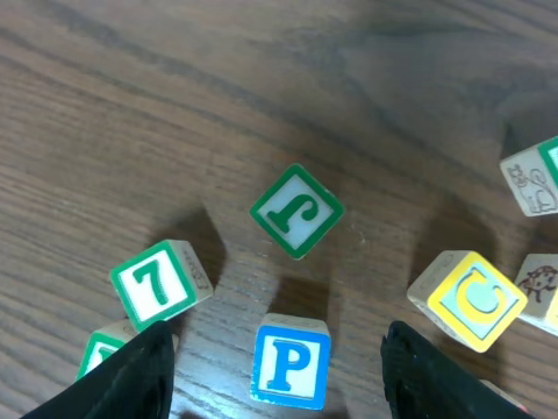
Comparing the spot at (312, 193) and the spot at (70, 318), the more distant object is the spot at (70, 318).
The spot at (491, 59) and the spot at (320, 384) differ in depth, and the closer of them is the spot at (320, 384).
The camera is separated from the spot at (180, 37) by 20.1 centimetres.
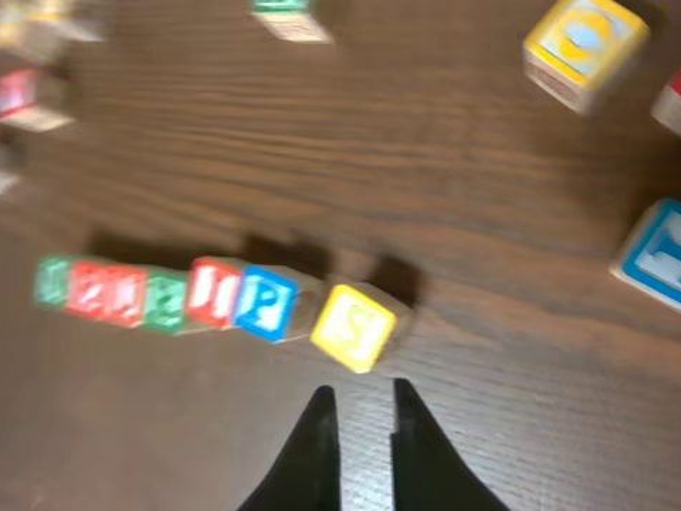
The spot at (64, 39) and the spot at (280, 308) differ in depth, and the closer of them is the spot at (280, 308).
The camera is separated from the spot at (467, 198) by 21.4 centimetres.
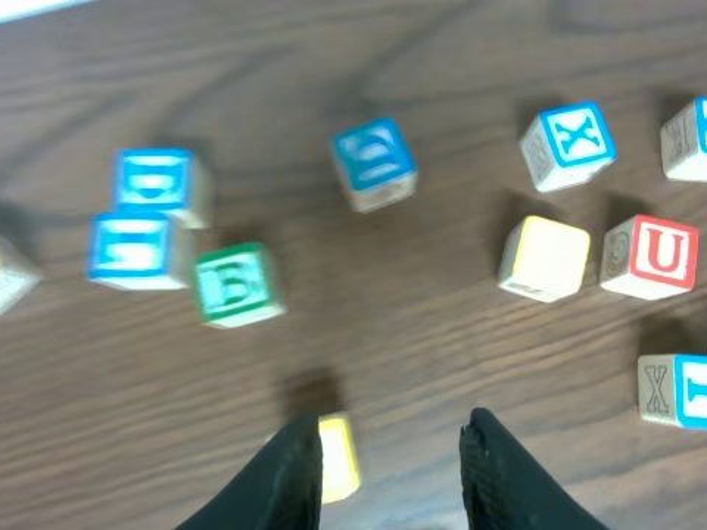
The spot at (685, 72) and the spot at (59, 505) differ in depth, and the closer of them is the spot at (59, 505).
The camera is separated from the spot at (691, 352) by 22.7 centimetres.
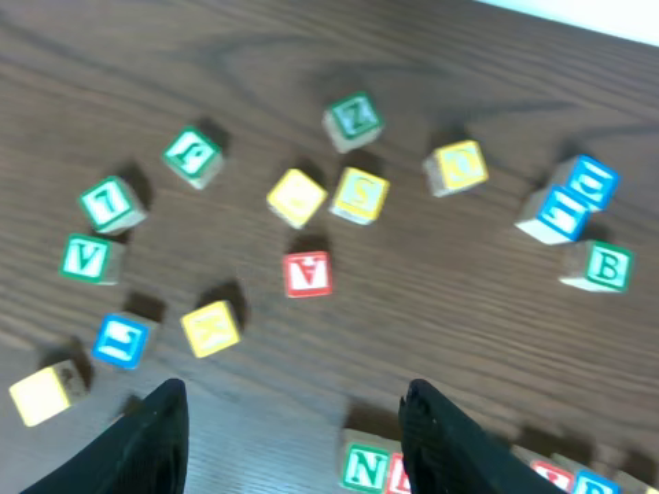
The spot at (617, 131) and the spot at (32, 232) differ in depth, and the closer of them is the spot at (32, 232).
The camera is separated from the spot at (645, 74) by 38.0 centimetres.
